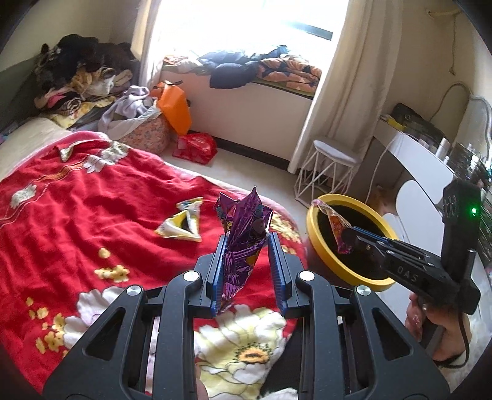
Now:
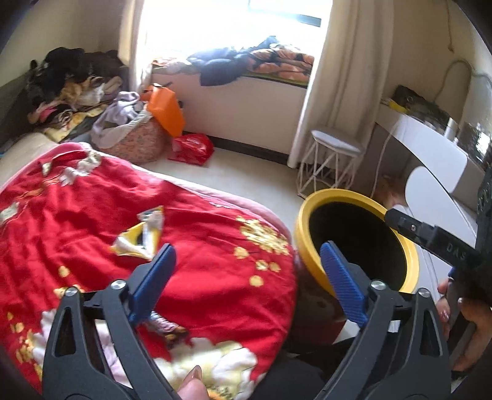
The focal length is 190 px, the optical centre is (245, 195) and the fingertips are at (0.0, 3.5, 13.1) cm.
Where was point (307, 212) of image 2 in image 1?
[316, 212]
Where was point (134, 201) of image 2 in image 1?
[174, 191]
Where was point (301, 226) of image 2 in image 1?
[312, 221]
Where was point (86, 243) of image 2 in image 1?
[127, 227]
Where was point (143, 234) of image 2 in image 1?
[188, 221]
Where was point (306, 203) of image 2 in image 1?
[313, 204]
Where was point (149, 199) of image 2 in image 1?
[187, 191]
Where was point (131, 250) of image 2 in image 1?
[180, 233]
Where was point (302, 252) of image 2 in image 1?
[314, 243]
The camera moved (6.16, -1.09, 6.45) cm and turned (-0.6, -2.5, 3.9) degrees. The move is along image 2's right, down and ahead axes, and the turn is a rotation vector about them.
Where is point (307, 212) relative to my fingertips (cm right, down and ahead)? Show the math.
Same point in image 1: (316, 212)
Lens distortion: too large to triangulate
Depth ≈ 31.1 cm
Right of the camera ≈ 10.4 cm
Down from the camera ≈ 2.9 cm
From the fingertips = (right, down, depth) - fingertips = (10.4, 2.9, 31.1) - (0.0, 3.5, 13.1) = (10.4, -0.6, 18.0) cm
Between the fingers? no
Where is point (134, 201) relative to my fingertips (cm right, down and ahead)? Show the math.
Same point in image 1: (174, 191)
Lens distortion: too large to triangulate
Depth ≈ 26.9 cm
Right of the camera ≈ -17.9 cm
Down from the camera ≈ 0.8 cm
From the fingertips = (right, down, depth) - fingertips = (-17.9, 0.8, 26.9) - (0.0, 3.5, 13.1) = (-17.9, -2.7, 13.8) cm
Between the fingers? no
